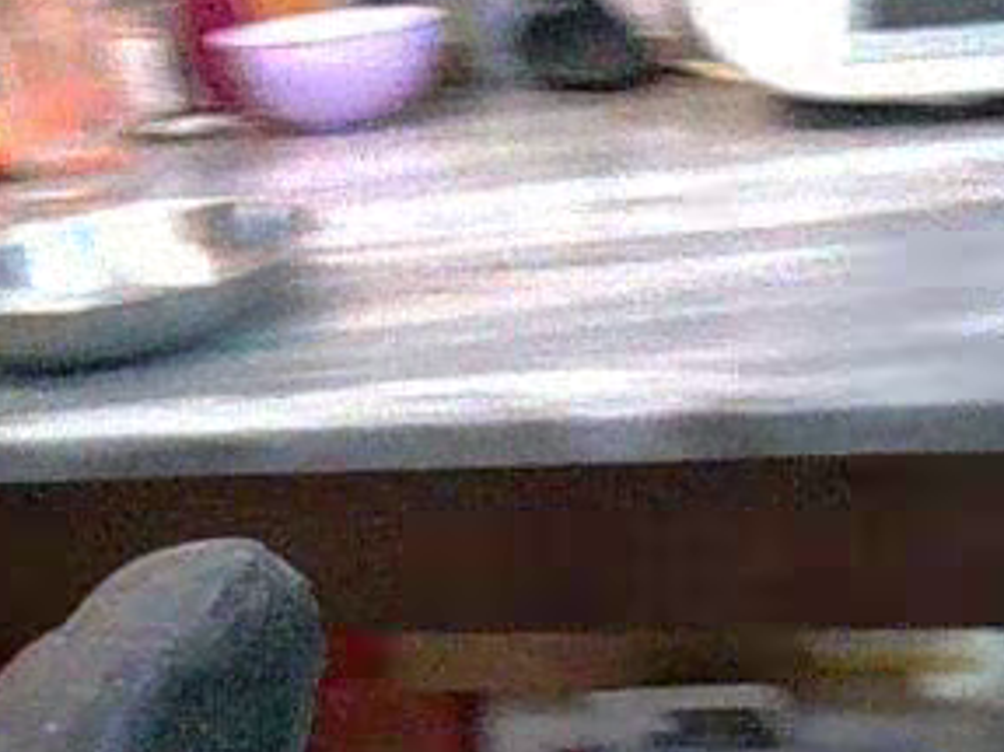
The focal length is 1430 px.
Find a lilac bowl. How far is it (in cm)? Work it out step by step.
Location: (341, 68)
Opposite edges: (238, 83), (439, 54)
Apparent size = √((439 - 238)² + (83 - 54)²) = 203 px
True size ≈ 13.2 cm
Distance from the camera = focal length × true size / apparent size = 1430 × 13.2 / 203 = 93.0 cm
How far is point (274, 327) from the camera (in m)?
0.552
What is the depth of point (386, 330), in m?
0.533
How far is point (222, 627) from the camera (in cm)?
8.5
